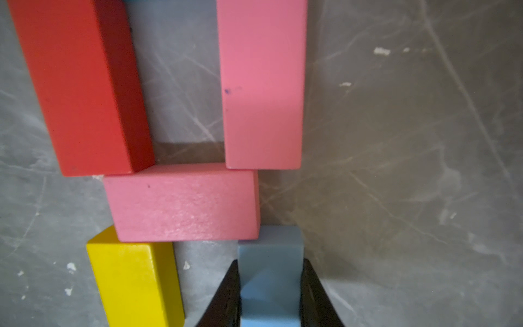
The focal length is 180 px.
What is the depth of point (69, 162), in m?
0.072
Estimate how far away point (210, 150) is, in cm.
8.5
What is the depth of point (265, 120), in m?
0.067
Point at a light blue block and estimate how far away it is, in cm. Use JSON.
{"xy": [270, 246], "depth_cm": 7.9}
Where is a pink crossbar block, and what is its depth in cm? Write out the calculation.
Position in the image: (184, 203)
Edge pixels: (109, 204), (259, 200)
Size in pixels = sqrt((259 - 109)**2 + (204 - 200)**2) = 150 px
True size ~ 6.3 cm
Depth = focal length * true size / size in pixels = 180 * 6.3 / 150 = 7.6 cm
